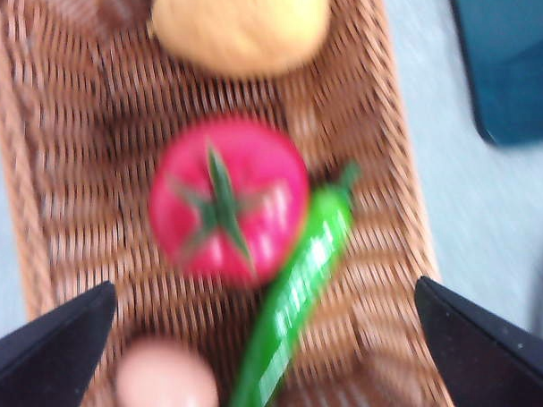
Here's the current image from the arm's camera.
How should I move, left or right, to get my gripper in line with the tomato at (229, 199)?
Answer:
To line up with the tomato at (229, 199), the gripper must shift left.
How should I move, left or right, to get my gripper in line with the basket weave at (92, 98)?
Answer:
To line up with the basket weave at (92, 98), the gripper must shift left.
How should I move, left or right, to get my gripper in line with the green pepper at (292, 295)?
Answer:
To line up with the green pepper at (292, 295), the gripper must shift right.
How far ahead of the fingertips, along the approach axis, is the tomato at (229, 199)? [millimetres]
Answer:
Looking down the gripper's axis, the fingertips are behind the tomato at (229, 199) by 65 mm.
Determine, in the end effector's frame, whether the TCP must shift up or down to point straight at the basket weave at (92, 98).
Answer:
To aim directly at the basket weave at (92, 98), the end effector must shift, in its own frame, up.
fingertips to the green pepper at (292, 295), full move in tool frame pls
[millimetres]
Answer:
The hand-frame displacement from the fingertips to the green pepper at (292, 295) is 13 mm to the right, 61 mm down and 86 mm forward.
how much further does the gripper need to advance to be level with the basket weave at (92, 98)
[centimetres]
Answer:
Measured along the approach axis, the fingertips are short of the basket weave at (92, 98) by 14.2 cm.
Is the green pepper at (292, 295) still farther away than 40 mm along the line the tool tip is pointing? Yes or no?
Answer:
yes
